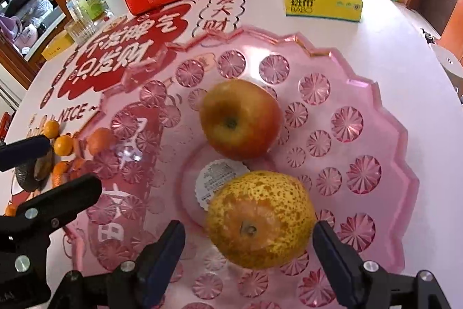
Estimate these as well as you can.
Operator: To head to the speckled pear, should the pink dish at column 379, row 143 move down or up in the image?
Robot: down
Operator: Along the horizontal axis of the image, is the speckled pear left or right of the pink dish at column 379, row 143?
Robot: left
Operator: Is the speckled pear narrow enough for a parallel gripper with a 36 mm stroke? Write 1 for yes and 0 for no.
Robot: 0
